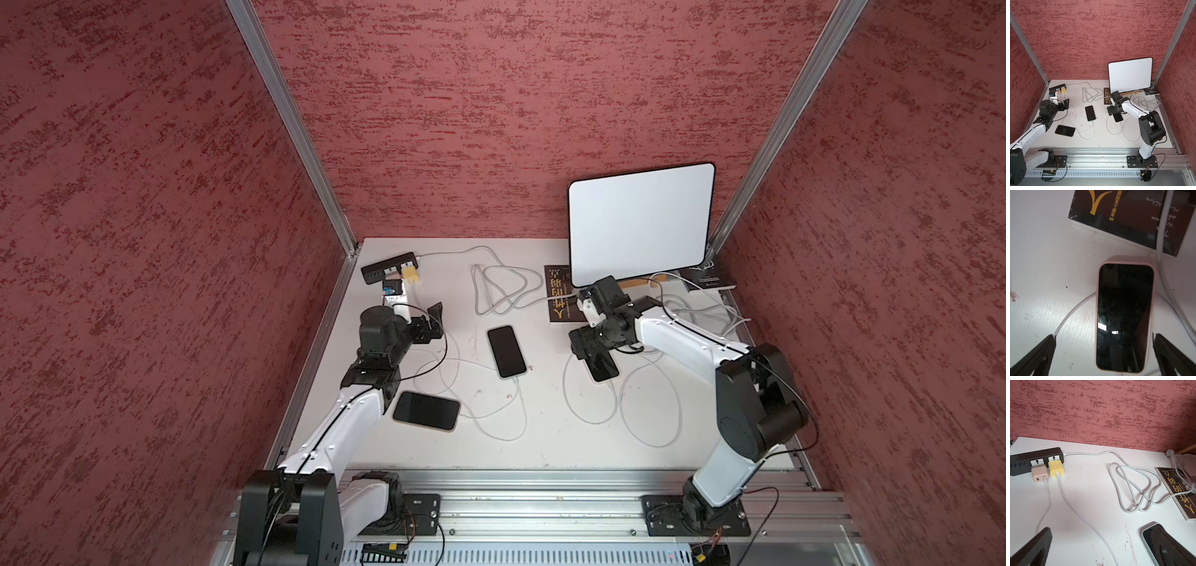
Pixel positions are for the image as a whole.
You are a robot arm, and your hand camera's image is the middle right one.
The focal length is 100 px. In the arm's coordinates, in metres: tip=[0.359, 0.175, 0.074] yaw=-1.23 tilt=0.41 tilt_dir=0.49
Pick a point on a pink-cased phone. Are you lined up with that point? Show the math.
Pink-cased phone: at (1124, 317)
Going straight down, the gripper lands at: (1105, 318)
Error right in the picture ≈ 0.025 m
Error up in the picture ≈ 0.002 m
Picture right, in the arm's axes = (cos(yaw), sin(yaw)) = (cos(-1.23), sin(-1.23)) = (0.334, -0.942)
Picture up, in the arm's axes = (-sin(yaw), cos(yaw)) = (0.942, 0.334)
Move = error right × picture right + error up × picture up = 0.025 × (0.334, -0.942) + 0.002 × (0.942, 0.334) = (0.010, -0.023) m
New position = tip + move = (0.359, 0.175) + (0.010, -0.023) = (0.369, 0.152) m
Distance to move = √(0.010² + (-0.023)²) = 0.025 m
Lined up (within 0.02 m)? 0.025 ≥ 0.02, so no
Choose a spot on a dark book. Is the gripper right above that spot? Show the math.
Dark book: at (1124, 213)
Going straight down, the gripper lands at: (1105, 318)
Error right in the picture ≈ 0.023 m
Error up in the picture ≈ 0.124 m
Picture right, in the arm's axes = (cos(yaw), sin(yaw)) = (cos(-1.23), sin(-1.23)) = (0.334, -0.942)
Picture up, in the arm's axes = (-sin(yaw), cos(yaw)) = (0.942, 0.334)
Move = error right × picture right + error up × picture up = 0.023 × (0.334, -0.942) + 0.124 × (0.942, 0.334) = (0.124, 0.020) m
New position = tip + move = (0.359, 0.175) + (0.124, 0.020) = (0.483, 0.195) m
Distance to move = √(0.124² + 0.020²) = 0.126 m
Lined up (within 0.02 m)? 0.126 ≥ 0.02, so no
